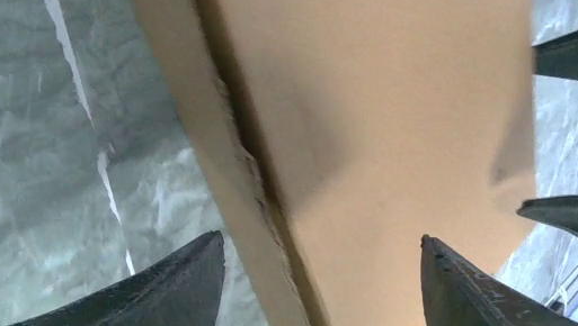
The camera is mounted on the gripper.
Would the spot at pixel (x=339, y=20) be more than 400 millimeters from the camera in this shot?
=> No.
i need the depth for the spot at pixel (x=346, y=9)
(Unit: mm) Leave out the unit.
=> 164
Along the viewing direction, how far away is the spot at pixel (x=20, y=12), in mm? Leave out the unit.
=> 161
Looking at this photo, what's the depth of the spot at pixel (x=305, y=118), in mm? Leave out the unit.
=> 163
distance camera the spot at pixel (x=162, y=46)
(Unit: mm) Leave out the unit.
=> 177
